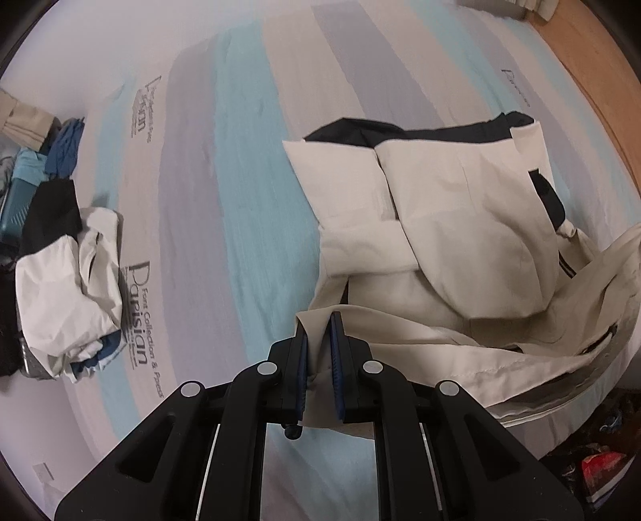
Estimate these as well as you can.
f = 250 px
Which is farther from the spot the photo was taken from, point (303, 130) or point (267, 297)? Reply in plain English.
Point (303, 130) is the more distant one.
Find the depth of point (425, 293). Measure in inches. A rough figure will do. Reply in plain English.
That's 12 inches.
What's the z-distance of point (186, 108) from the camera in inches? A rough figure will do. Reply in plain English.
It's about 17 inches away.
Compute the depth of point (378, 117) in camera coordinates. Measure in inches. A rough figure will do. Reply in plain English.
Depth: 14 inches.
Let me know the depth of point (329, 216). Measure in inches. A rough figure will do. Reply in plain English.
11 inches or so.
